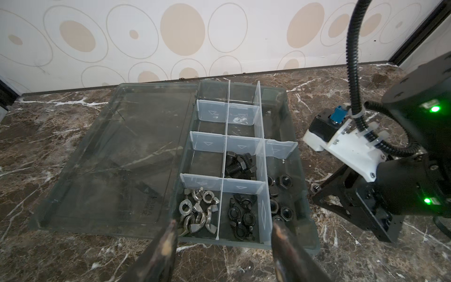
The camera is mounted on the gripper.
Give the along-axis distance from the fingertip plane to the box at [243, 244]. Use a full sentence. Looking down the gripper's axis, the fingertips are behind the box at [243, 244] by 5.6 centimeters.
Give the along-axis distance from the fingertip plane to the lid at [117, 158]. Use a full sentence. Looking down the gripper's axis, the fingertips are behind the lid at [117, 158] by 18.8 centimeters.
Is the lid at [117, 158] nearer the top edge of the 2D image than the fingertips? Yes.
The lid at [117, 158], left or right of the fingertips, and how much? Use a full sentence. I need to move sideways to line up with the lid at [117, 158], and the move is 20.0 centimeters to the left.
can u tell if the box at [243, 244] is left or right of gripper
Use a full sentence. In this image, the box at [243, 244] sits on the gripper's right.
